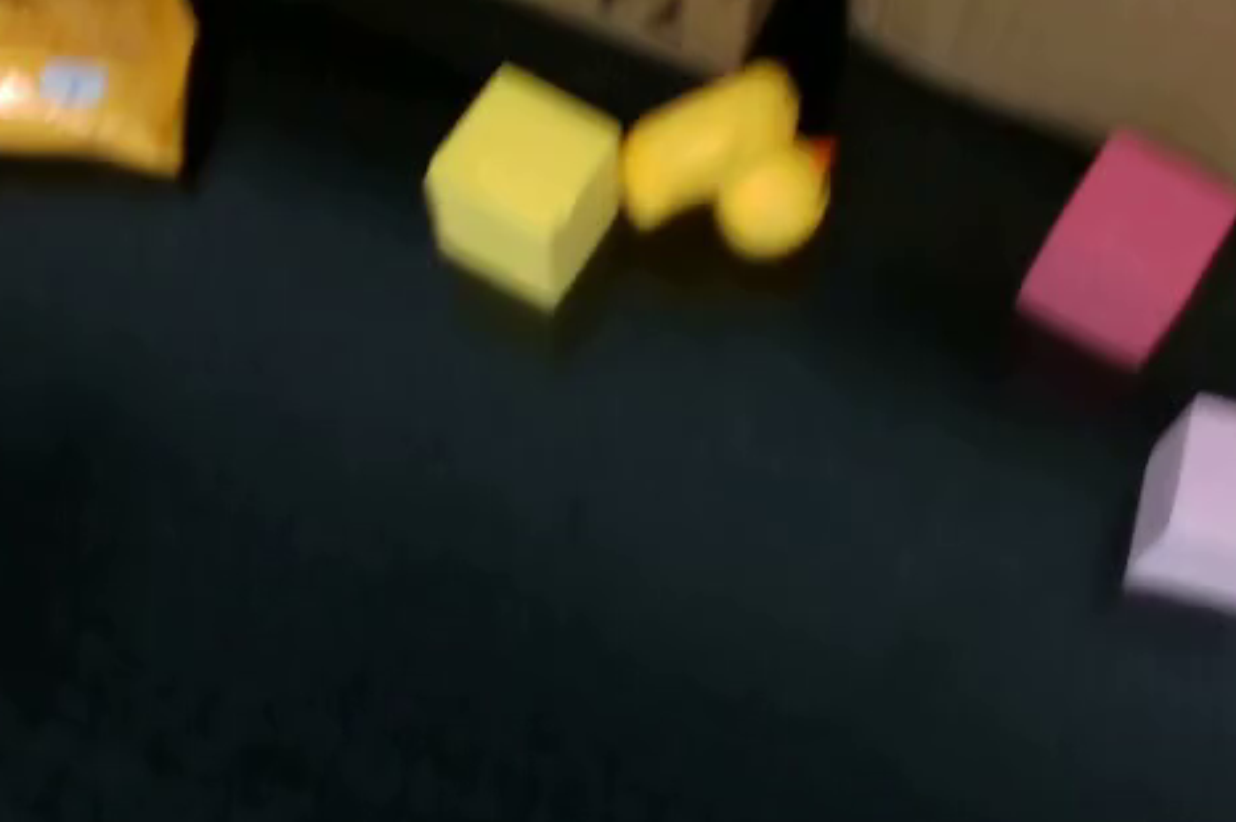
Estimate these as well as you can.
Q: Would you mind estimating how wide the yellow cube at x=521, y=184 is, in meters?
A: 0.051 m
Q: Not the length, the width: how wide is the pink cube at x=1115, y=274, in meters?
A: 0.039 m
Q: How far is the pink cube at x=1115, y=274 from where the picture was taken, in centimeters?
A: 42.9 cm
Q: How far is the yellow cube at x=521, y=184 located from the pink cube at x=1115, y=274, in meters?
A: 0.158 m
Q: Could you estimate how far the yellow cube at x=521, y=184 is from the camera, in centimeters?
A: 42.2 cm
